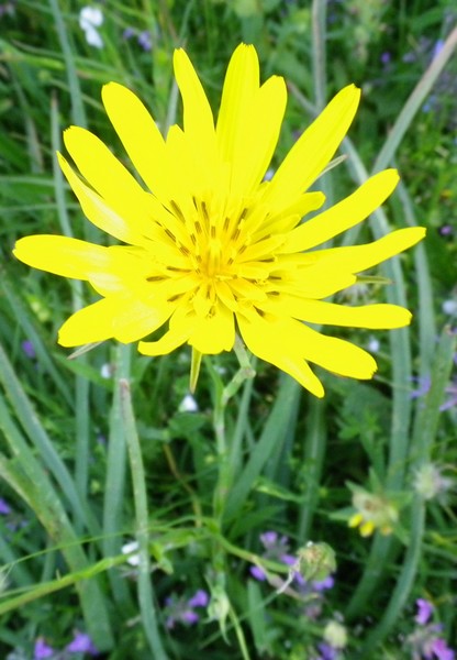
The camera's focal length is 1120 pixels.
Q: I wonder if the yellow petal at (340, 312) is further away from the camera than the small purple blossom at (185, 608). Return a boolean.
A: False
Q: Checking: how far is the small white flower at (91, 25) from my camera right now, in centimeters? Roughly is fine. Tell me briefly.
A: It's about 24 cm away.
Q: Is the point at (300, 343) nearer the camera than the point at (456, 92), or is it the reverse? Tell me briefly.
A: The point at (300, 343) is nearer the lens.
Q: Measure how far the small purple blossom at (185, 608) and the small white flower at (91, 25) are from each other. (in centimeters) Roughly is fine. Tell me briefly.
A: ~13 cm
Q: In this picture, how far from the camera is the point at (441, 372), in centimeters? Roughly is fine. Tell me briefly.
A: It's about 17 cm away.
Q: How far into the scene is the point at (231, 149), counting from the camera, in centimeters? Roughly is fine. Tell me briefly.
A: Approximately 17 cm.
